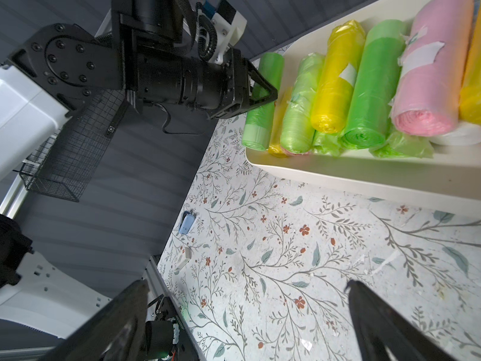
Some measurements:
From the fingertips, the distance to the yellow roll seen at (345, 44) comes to 32.0 centimetres.
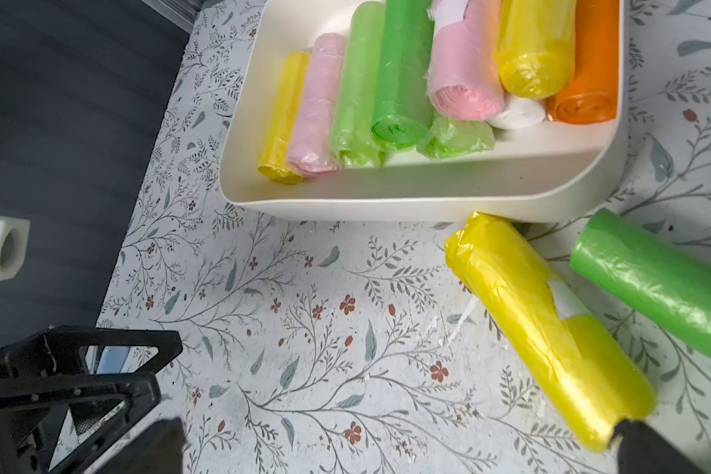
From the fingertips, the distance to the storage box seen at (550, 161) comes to 26.9 centimetres.
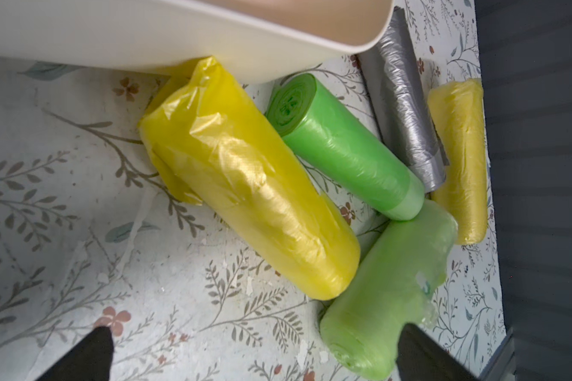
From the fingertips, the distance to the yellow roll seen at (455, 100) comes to 31.1 centimetres.
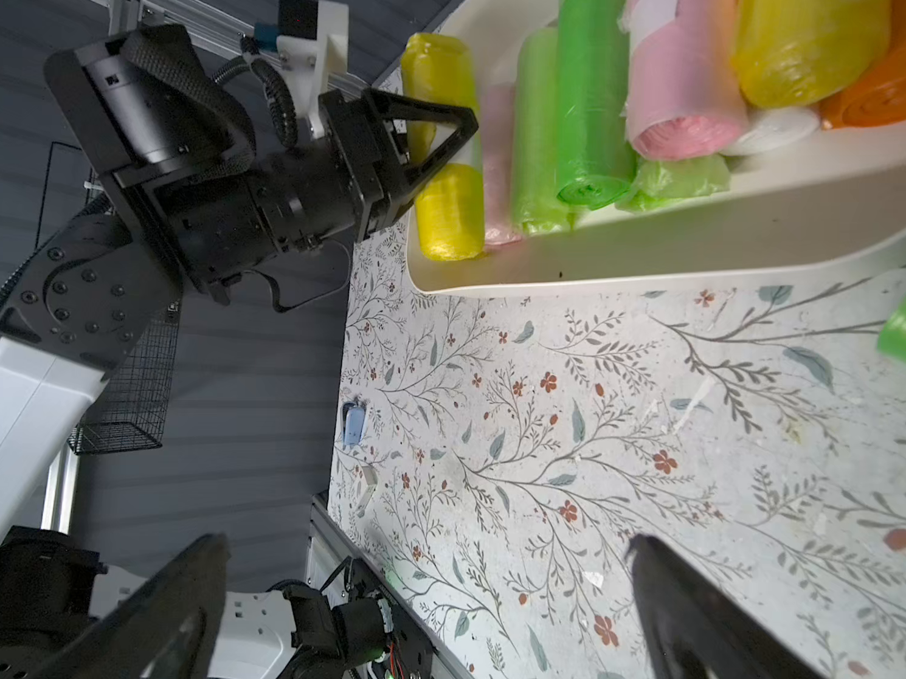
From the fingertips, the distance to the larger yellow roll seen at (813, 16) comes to 23.1 centimetres.
